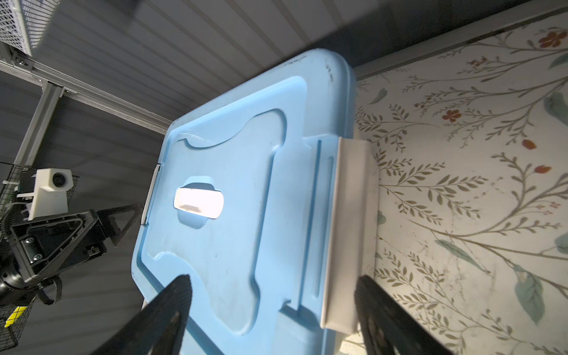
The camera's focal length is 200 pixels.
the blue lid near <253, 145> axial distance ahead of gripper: 10 centimetres.
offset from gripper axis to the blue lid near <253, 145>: Left: 2 centimetres, then up: 3 centimetres.
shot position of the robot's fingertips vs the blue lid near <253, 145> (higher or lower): Lower.
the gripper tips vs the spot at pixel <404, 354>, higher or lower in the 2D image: Higher.
